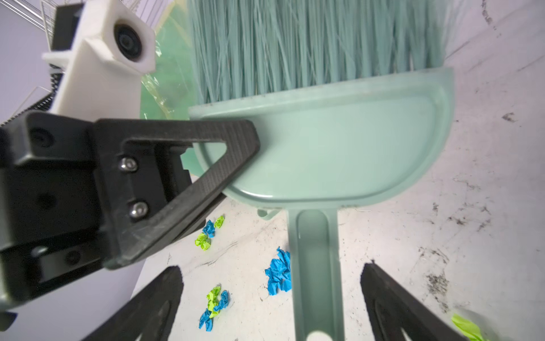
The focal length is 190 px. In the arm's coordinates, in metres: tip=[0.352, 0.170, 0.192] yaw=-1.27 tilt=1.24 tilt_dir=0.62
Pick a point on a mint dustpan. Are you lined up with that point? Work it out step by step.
Mint dustpan: at (339, 147)
Going straight down, the gripper lands at: (380, 297)
Offset right in the picture: about 0.052 m (measured parallel to the ground, though from here the point appears left of the landing spot)
Offset up in the picture: about 0.040 m
Picture right, in the arm's axes = (cos(yaw), sin(yaw)) = (cos(-1.27), sin(-1.27)) = (0.296, -0.955)
Picture up, in the arm's axes = (-sin(yaw), cos(yaw)) = (0.955, 0.296)
Move = offset right * picture right + offset up * picture up = 0.052 * (0.296, -0.955) + 0.040 * (0.955, 0.296) = (0.054, -0.038) m
New position = tip + move = (0.352, 0.170) + (0.054, -0.038) = (0.406, 0.132) m
Distance to move = sqrt(0.054^2 + (-0.038)^2) = 0.066 m
Lined up (within 0.02 m)? 0.066 >= 0.02, so no
